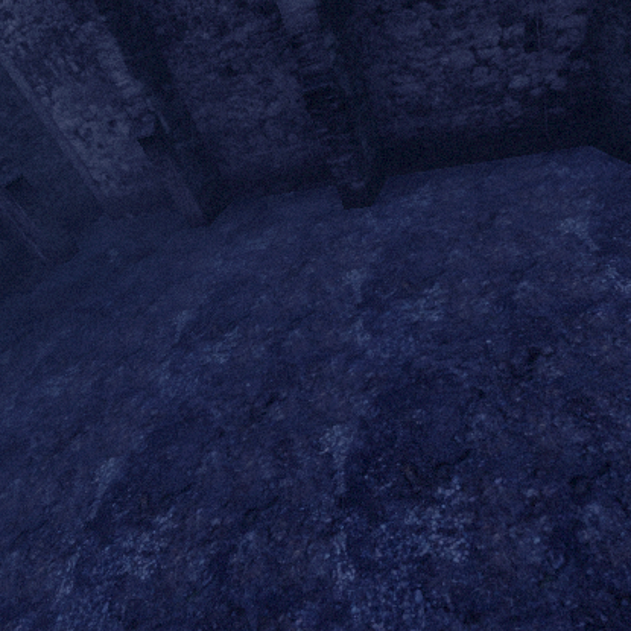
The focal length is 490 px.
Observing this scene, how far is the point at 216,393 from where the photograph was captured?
7058 mm

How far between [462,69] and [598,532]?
7.83 meters

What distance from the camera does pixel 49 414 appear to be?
823 centimetres

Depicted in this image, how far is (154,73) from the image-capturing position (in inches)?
432

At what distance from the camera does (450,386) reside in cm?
556

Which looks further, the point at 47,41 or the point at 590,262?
the point at 47,41

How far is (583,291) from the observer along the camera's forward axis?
19.7 feet

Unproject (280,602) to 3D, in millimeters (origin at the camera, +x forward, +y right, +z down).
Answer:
(4260, -323, 2690)

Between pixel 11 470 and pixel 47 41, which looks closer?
pixel 11 470

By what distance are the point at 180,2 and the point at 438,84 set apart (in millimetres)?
5190

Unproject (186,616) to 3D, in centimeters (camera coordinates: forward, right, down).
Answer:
(449, -126, 296)

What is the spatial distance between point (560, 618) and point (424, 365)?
3.12 m

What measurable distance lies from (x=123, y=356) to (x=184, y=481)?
3660 mm

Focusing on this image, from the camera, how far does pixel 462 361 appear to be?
19.1ft

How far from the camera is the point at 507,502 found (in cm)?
424

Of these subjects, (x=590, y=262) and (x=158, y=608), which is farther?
(x=590, y=262)

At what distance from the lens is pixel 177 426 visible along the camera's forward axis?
6.79 meters

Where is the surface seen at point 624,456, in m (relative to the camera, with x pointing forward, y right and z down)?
(4.19, 2.82, 1.30)

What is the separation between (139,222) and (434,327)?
10526mm

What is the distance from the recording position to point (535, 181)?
841cm

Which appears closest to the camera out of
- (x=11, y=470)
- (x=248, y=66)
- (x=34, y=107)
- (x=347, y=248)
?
(x=11, y=470)

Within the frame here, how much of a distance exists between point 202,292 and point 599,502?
25.0 ft

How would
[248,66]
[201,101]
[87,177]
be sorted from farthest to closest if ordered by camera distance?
[87,177]
[201,101]
[248,66]
